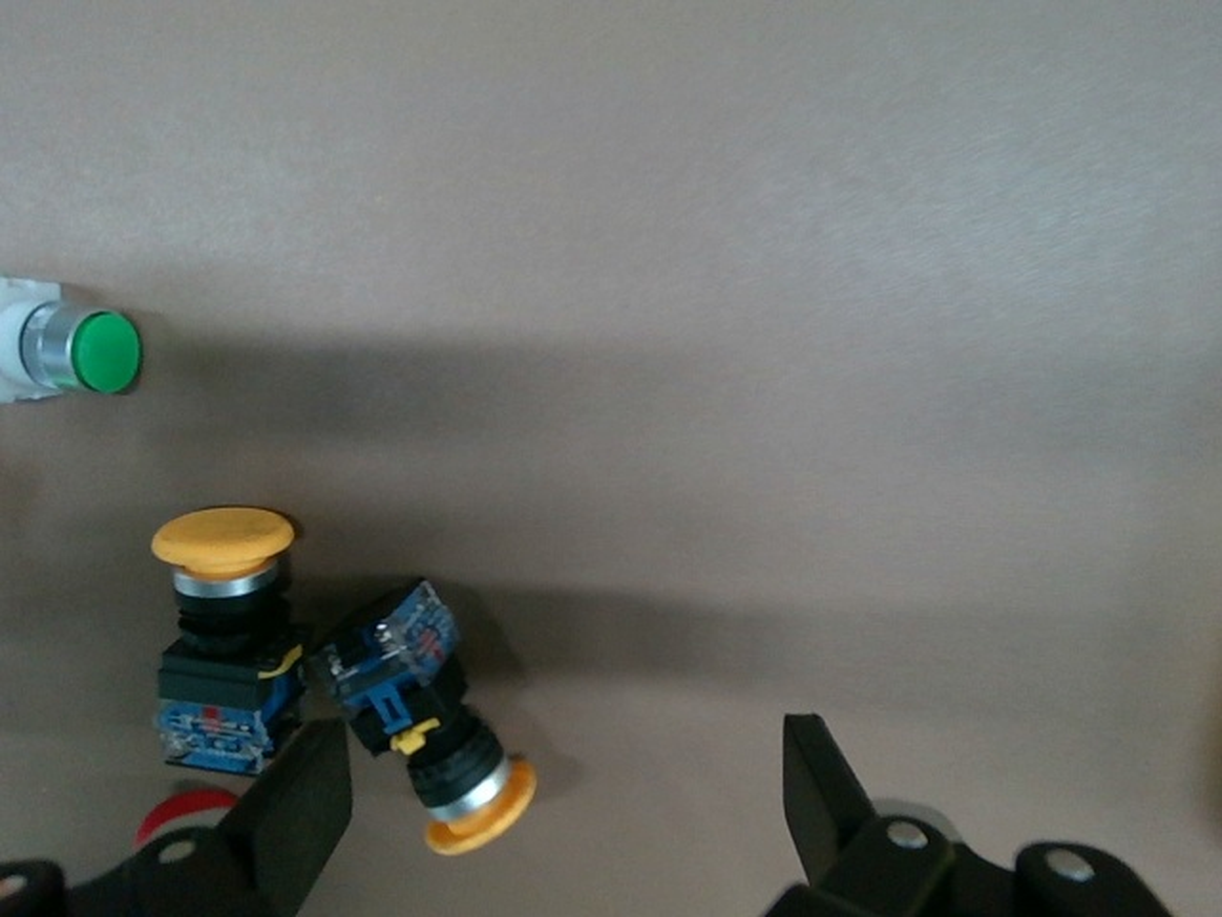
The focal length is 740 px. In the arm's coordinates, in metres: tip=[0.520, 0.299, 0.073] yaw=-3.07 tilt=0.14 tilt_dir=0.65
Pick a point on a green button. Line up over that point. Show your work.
Green button: at (107, 339)
Where the gripper would land: (606, 603)
Offset right in the image ≈ -0.147 m
Offset up in the image ≈ 0.086 m
Image right, in the arm's axes = (cos(yaw), sin(yaw)) = (cos(-3.07), sin(-3.07)) = (-0.997, -0.072)
Image up, in the arm's axes = (-sin(yaw), cos(yaw)) = (0.072, -0.997)
Move = offset right × image right + offset up × image up = -0.147 × (-0.997, -0.072) + 0.086 × (0.072, -0.997) = (0.153, -0.075) m
Goal = tip + move = (0.520, 0.299) + (0.153, -0.075) = (0.673, 0.224) m
Length of the move = √(0.153² + (-0.075)²) = 0.170 m
Lined up already (within 0.02 m)? 0.170 ≥ 0.02, so no
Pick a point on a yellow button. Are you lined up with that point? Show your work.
Yellow button: at (226, 543)
Where the gripper would land: (606, 603)
Offset right in the image ≈ -0.107 m
Offset up in the image ≈ 0.027 m
Image right, in the arm's axes = (cos(yaw), sin(yaw)) = (cos(-3.07), sin(-3.07)) = (-0.997, -0.072)
Image up, in the arm's axes = (-sin(yaw), cos(yaw)) = (0.072, -0.997)
Move = offset right × image right + offset up × image up = -0.107 × (-0.997, -0.072) + 0.027 × (0.072, -0.997) = (0.109, -0.019) m
Goal = tip + move = (0.520, 0.299) + (0.109, -0.019) = (0.629, 0.280) m
Length of the move = √(0.109² + (-0.019)²) = 0.111 m
Lined up (within 0.02 m)? 0.111 ≥ 0.02, so no
